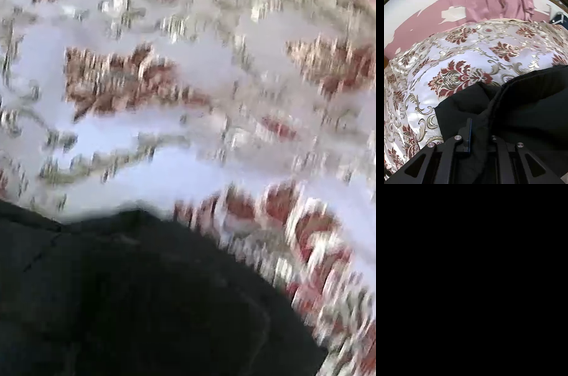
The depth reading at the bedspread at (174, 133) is 33.0 centimetres.
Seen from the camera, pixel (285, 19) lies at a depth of 53.3 centimetres.
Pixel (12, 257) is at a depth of 18.3 centimetres.
